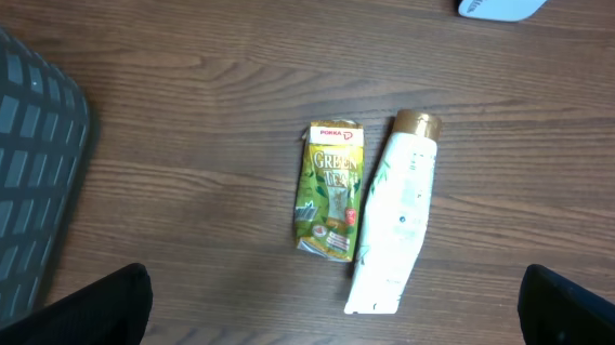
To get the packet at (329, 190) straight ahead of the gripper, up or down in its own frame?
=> It's down.
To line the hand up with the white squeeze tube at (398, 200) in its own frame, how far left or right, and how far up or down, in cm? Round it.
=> Move 7 centimeters right and 12 centimeters down.
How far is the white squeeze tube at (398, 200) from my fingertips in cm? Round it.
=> Roughly 27 centimeters.
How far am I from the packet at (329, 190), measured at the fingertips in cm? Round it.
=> The gap is 24 centimeters.
